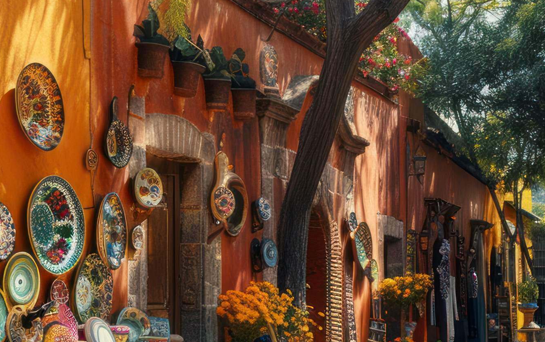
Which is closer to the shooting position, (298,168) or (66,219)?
(66,219)

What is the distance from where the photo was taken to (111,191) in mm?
6499

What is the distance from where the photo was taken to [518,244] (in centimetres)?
2544

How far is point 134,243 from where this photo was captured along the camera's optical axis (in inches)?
265

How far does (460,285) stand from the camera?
58.9 feet

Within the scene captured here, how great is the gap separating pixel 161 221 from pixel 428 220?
847 cm

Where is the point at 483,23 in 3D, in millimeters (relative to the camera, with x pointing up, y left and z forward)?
(2467, -3536, 16629)

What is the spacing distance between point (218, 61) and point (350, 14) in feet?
4.01

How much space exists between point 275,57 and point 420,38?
9633 mm

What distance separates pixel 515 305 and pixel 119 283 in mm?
19169

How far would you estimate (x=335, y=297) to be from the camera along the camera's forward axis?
11.0 metres

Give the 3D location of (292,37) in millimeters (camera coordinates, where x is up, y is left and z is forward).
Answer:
(1452, -205, 10427)

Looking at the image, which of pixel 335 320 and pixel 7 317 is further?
pixel 335 320

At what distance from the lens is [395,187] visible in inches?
556

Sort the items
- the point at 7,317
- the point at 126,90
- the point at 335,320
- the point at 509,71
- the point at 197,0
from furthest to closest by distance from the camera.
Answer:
the point at 509,71 → the point at 335,320 → the point at 197,0 → the point at 126,90 → the point at 7,317

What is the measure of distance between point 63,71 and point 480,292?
14668 millimetres

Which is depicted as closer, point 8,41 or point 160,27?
point 8,41

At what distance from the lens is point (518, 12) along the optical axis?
14.8 m

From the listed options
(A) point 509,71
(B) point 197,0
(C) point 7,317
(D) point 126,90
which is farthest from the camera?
(A) point 509,71

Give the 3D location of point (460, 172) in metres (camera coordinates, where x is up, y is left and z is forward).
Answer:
(-0.06, -3.65, 18.91)

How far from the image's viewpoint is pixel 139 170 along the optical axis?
22.6ft

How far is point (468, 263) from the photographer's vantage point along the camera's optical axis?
1846 centimetres

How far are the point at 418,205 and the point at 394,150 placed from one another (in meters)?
1.47
